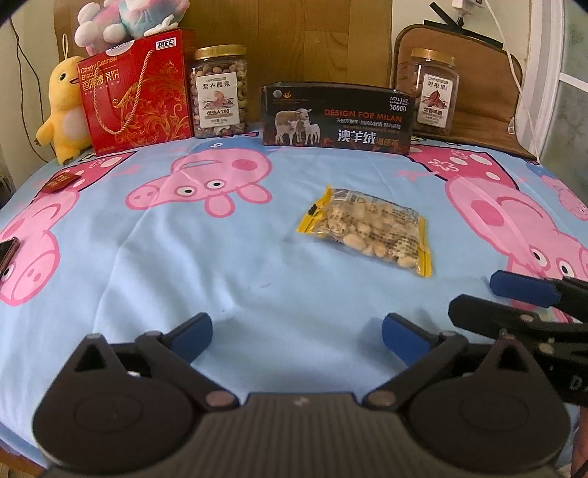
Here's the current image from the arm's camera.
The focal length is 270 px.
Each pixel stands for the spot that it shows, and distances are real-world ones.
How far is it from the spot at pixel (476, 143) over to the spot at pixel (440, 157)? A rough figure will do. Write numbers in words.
seventeen centimetres
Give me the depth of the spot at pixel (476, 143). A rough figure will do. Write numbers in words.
forty-two centimetres
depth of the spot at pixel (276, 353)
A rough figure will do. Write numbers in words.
fourteen centimetres
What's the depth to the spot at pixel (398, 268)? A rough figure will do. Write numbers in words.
eighteen centimetres
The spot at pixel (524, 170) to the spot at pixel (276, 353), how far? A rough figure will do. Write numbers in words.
fifty-one centimetres
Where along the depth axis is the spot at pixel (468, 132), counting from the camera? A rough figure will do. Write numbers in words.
forty-nine centimetres
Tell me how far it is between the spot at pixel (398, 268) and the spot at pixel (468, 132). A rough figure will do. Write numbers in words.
fifty-two centimetres
